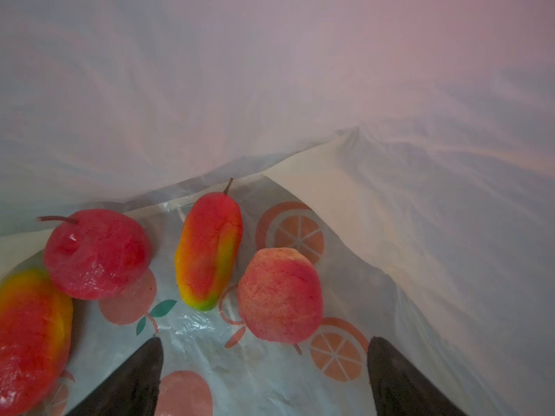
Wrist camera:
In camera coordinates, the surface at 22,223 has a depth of 19.0 centimeters.
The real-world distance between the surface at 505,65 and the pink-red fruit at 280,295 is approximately 32.4 centimeters.
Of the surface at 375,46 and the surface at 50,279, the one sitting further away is the surface at 375,46.
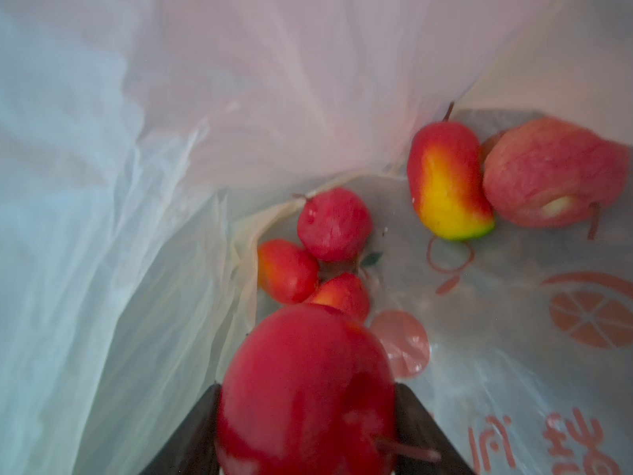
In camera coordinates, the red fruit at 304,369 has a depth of 7.7 centimeters.
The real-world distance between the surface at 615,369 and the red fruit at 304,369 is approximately 16.6 centimeters.
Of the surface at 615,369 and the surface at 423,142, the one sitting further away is the surface at 423,142.
